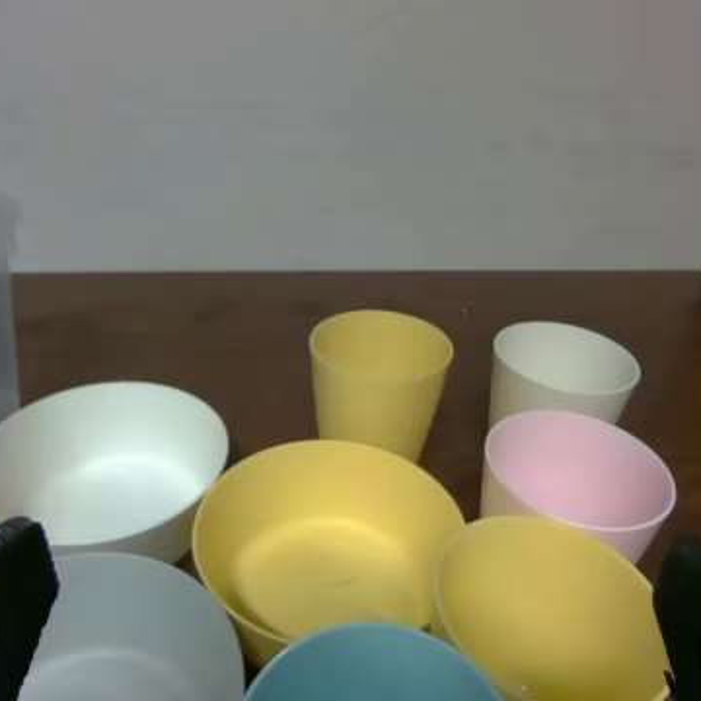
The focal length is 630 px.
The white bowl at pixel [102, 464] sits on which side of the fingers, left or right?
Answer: left
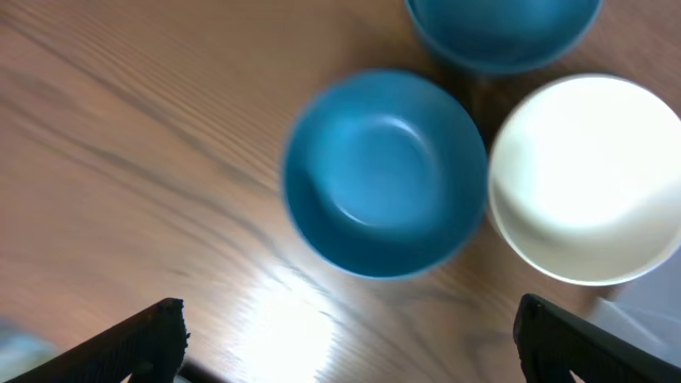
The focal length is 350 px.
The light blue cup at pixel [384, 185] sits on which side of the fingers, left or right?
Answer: right
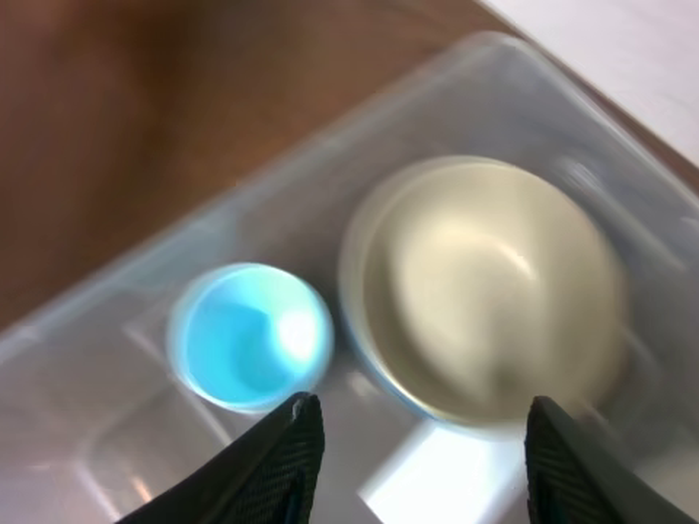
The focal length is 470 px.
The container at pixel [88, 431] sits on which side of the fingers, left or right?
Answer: left
